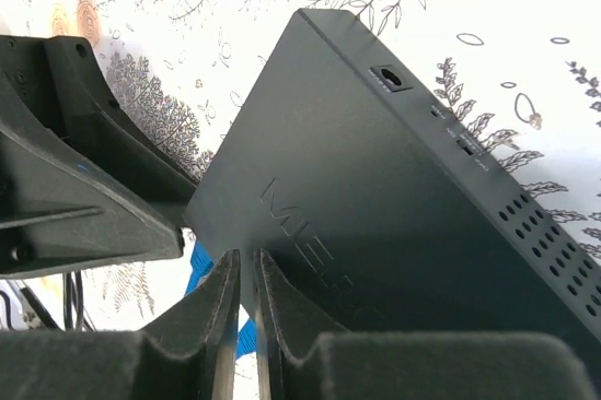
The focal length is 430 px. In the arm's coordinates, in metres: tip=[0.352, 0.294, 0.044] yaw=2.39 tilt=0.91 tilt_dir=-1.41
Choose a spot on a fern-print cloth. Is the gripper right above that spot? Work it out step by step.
Fern-print cloth: at (489, 19)
Going straight down, the gripper lands at: (252, 257)
Offset right in the picture ≈ 0.056 m
Offset up in the picture ≈ 0.077 m
Picture right, in the arm's axes = (cos(yaw), sin(yaw)) = (cos(2.39), sin(2.39)) = (-0.731, 0.683)
Picture up, in the arm's axes = (-sin(yaw), cos(yaw)) = (-0.683, -0.731)
Move = offset right × picture right + offset up × picture up = 0.056 × (-0.731, 0.683) + 0.077 × (-0.683, -0.731) = (-0.094, -0.018) m
New position = tip + move = (0.352, 0.294) + (-0.094, -0.018) = (0.258, 0.276) m
Length of the move = √((-0.094)² + (-0.018)²) = 0.096 m
Lined up (within 0.02 m)? 0.096 ≥ 0.02, so no
